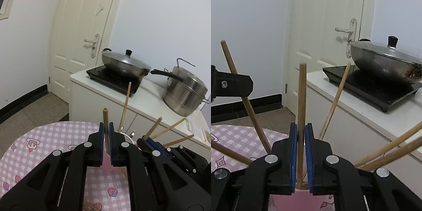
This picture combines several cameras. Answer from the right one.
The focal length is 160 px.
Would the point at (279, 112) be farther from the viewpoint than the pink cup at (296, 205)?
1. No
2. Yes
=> 2.
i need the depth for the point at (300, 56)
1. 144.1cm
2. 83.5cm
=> 1.
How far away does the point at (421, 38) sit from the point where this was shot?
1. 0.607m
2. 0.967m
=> 1.
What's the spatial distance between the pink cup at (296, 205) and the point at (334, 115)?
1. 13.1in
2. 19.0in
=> 1.
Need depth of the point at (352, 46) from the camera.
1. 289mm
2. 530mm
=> 2.
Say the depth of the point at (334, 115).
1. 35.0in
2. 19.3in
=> 2.
